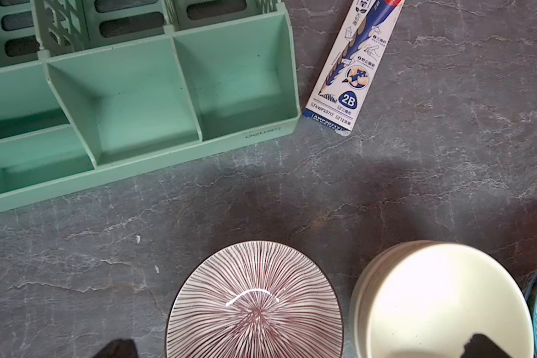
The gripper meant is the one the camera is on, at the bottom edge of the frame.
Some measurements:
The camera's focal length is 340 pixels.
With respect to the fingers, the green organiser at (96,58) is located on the left.
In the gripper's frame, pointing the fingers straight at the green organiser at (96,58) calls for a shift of 14 cm left and 4 cm up.
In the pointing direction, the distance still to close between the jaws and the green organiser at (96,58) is 17 cm.
